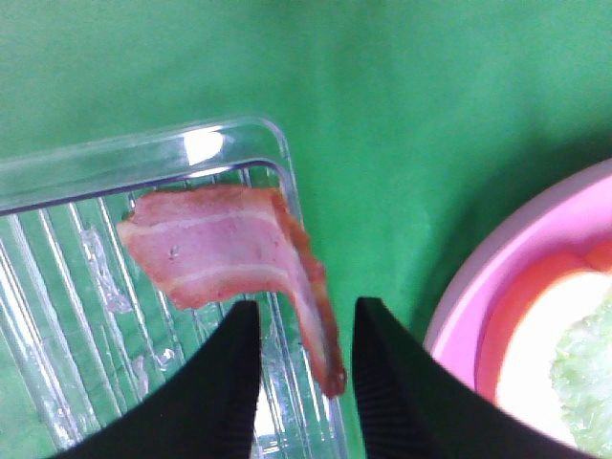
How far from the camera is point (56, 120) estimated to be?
0.174 m

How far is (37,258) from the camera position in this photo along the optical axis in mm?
187

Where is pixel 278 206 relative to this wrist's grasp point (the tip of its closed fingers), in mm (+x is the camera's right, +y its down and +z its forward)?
(-8, -32, 21)

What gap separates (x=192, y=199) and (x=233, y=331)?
0.094m

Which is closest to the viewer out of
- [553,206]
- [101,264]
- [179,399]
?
[179,399]

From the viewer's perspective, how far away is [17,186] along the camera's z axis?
17.9cm

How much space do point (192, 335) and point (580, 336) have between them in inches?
6.17

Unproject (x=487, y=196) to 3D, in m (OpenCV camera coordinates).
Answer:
(0.076, -0.005, 0.195)

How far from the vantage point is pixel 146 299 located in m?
0.196

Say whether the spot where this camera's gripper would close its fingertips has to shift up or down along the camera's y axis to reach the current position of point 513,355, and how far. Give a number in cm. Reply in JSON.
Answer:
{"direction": "down", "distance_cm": 2.7}

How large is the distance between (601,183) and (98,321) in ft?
0.648

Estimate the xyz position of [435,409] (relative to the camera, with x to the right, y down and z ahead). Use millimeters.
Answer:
(20, 30, 71)

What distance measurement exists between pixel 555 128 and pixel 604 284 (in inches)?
2.49

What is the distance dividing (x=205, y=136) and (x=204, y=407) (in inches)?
4.87

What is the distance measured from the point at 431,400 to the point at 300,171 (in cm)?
12.3

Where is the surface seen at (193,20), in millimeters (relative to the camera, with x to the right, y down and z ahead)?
(-39, -67, 168)

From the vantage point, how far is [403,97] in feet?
0.597

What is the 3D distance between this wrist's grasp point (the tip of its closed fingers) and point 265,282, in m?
0.070

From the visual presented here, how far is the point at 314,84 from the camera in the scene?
177mm

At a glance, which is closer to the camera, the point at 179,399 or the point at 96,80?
the point at 179,399

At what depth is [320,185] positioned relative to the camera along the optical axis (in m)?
0.188

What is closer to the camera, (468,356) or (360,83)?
(360,83)

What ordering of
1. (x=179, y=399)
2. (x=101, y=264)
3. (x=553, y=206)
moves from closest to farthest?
(x=179, y=399), (x=553, y=206), (x=101, y=264)

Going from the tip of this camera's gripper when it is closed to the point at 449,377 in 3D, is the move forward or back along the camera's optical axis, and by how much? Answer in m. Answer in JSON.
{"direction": "back", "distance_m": 0.039}

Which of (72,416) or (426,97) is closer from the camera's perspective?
(426,97)

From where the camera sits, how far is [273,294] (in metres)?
0.200

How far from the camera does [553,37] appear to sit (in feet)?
0.594
